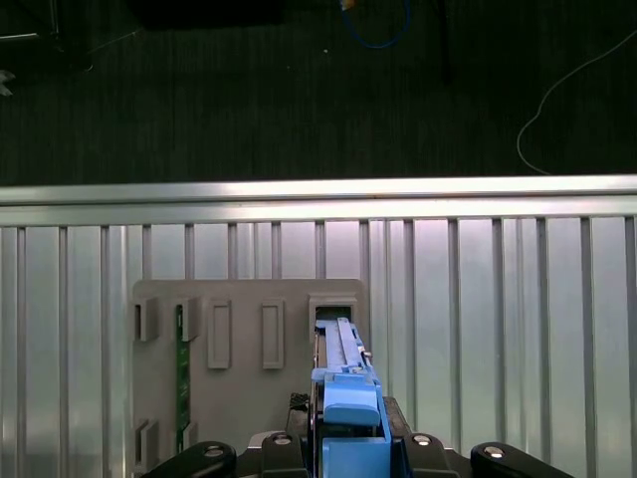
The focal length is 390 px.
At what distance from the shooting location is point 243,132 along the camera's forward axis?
1197mm

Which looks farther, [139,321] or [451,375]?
[451,375]

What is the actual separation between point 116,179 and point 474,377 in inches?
46.70

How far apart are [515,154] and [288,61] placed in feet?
2.444

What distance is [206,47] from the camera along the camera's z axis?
120.3 centimetres

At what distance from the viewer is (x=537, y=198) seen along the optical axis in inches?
13.86

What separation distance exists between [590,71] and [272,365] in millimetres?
1366

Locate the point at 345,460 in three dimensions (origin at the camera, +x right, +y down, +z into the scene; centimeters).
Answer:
(0.8, 6.1, 11.0)

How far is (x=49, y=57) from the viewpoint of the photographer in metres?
1.211

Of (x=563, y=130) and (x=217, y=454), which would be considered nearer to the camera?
(x=217, y=454)

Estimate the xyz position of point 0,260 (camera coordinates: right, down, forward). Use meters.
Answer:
(-0.293, 0.015, 0.359)

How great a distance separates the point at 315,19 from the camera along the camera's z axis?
47.15 inches

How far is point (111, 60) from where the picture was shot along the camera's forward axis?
47.60 inches

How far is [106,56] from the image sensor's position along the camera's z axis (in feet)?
3.967

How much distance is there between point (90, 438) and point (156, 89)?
3.647ft

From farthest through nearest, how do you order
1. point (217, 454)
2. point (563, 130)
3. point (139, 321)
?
point (563, 130) → point (139, 321) → point (217, 454)

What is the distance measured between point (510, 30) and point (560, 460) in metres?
1.245

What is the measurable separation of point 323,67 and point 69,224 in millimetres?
1015

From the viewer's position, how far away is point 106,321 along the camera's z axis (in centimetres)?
35.6

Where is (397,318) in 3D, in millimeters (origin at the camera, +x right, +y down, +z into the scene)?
(71, 66, 353)

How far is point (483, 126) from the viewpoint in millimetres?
1183

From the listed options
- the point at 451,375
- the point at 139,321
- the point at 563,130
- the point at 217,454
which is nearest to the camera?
the point at 217,454

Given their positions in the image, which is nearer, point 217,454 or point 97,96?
point 217,454
